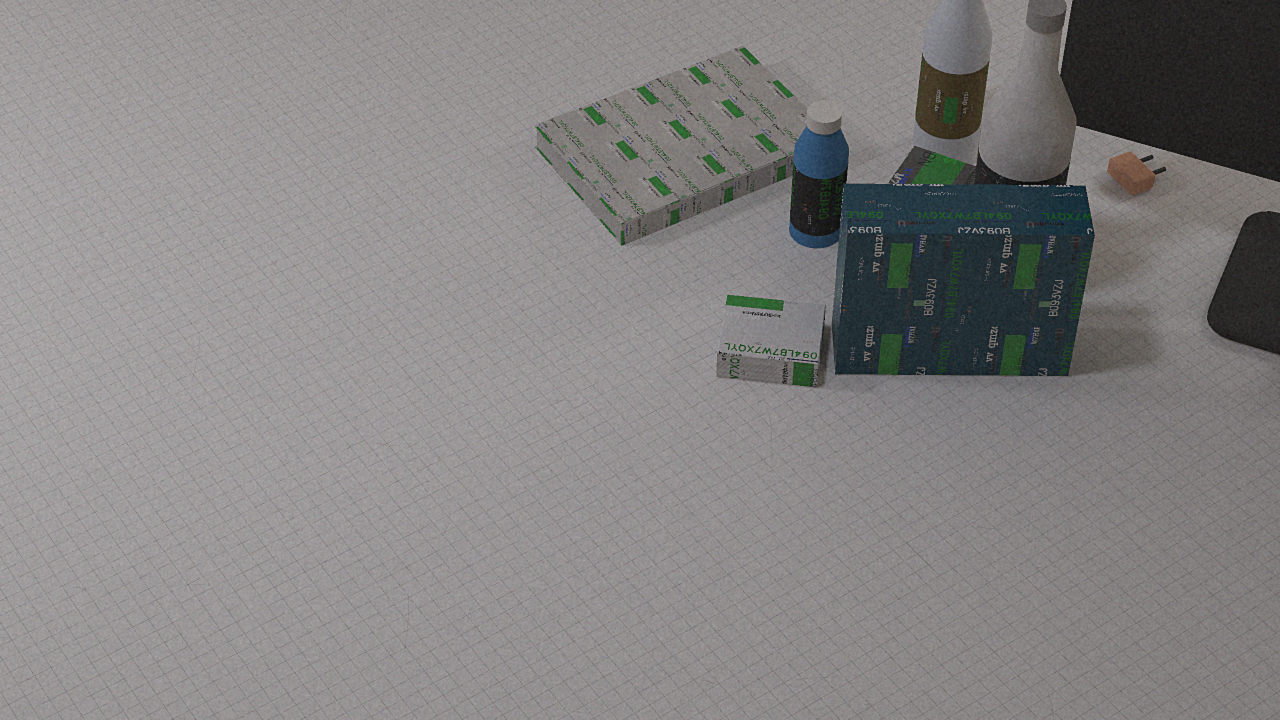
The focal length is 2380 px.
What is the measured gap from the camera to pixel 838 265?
1977mm

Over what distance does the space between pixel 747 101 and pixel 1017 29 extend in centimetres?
30.7

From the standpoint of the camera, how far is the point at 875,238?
1893 mm

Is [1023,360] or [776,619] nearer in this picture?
[776,619]

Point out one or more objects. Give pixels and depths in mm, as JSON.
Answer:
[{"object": "bottle", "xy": [819, 177], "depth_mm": 2055}]

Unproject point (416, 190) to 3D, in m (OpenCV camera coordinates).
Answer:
(-0.203, -0.154, 2.167)

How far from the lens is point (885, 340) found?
77.76 inches

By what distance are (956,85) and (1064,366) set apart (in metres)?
0.285

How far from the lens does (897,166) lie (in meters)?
2.192

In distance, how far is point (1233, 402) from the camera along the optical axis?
198.4cm

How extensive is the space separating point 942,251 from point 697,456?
0.258 meters

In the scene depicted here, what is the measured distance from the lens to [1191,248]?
6.941 feet

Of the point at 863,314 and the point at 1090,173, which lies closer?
the point at 863,314

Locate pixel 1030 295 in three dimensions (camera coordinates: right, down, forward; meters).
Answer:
(0.317, -0.052, 1.937)

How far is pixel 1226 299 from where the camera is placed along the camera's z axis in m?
2.056

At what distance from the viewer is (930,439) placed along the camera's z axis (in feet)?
6.410

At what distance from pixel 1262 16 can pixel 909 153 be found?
1.116 ft

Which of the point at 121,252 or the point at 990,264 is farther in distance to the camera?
the point at 121,252
